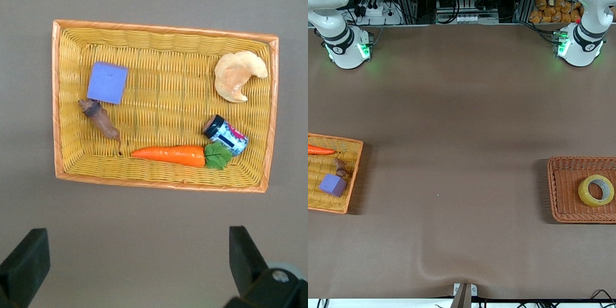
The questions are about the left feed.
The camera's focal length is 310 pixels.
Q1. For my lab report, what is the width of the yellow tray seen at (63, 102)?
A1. 392 millimeters.

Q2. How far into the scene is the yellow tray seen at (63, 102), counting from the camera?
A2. 550 millimeters.

